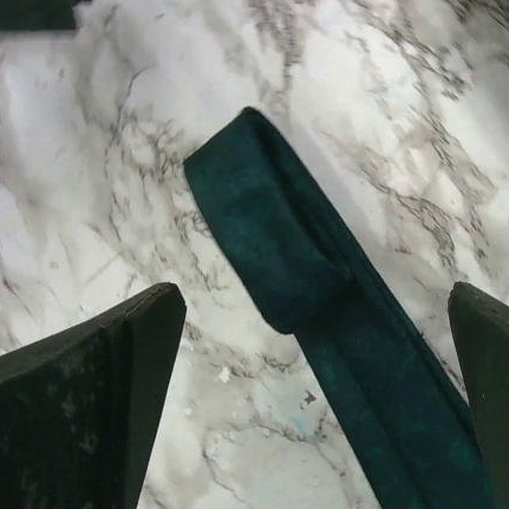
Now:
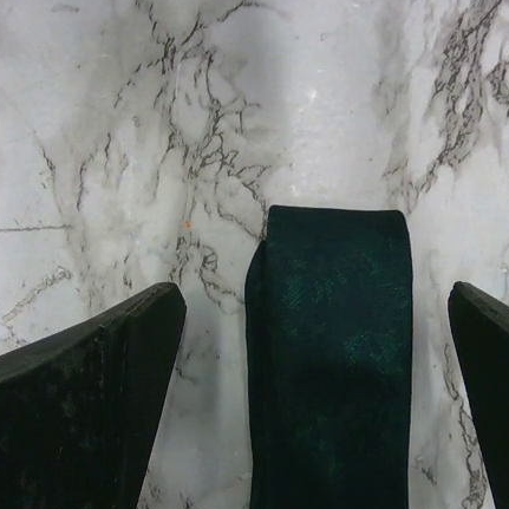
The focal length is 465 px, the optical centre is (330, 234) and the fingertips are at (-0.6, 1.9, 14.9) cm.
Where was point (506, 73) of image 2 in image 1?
out of view
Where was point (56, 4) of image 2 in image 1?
[55, 153]
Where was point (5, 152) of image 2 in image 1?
[75, 239]
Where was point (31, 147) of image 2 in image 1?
[83, 227]
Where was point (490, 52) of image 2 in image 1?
out of view
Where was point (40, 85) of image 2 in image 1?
[71, 195]
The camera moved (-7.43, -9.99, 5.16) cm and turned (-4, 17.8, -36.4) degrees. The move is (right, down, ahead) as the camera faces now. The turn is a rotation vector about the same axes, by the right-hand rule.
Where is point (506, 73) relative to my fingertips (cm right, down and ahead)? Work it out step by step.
Same point in image 1: out of view, so can't triangulate
Depth by eye: about 19.6 cm
Right of the camera = (x - centre x) * depth / focal length = (506 - 330) * 19.6 / 465 = 7.4 cm
Down from the camera = (y - centre y) * depth / focal length = (73 - 234) * 19.6 / 465 = -6.8 cm
From the fingertips = (right, down, depth) - fingertips = (7.4, -6.8, 19.6) - (-0.6, 1.9, 14.9) = (8.0, -8.7, 4.7) cm
If I closed now, would that point be between the fingertips? no
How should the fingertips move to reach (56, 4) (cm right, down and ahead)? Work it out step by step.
Same point in image 1: (55, 153)
Lens distortion: small
Without the rotation = (55, 153) rotated by (4, -17.8, 36.4) degrees = (-36, -148)
Parallax in y = -148 - 4 = -152 px
Pixels from centre = -148 - 234 = -382 px
Depth = (focal length * move down - pixels from centre * move ahead) / parallax = (465 * (-9.99) - (-382) * 5.16) / (-152) = (-4645.35 - (-1971.12)) / (-152) = -2674.23 / (-152) = 17.6 cm
Right of the camera: about -10.6 cm
Down from the camera: about -8.9 cm
From the fingertips = (right, down, depth) - fingertips = (-10.6, -8.9, 17.6) - (-0.6, 1.9, 14.9) = (-10.0, -10.8, 2.7) cm
If I closed now, would that point be between the fingertips? no
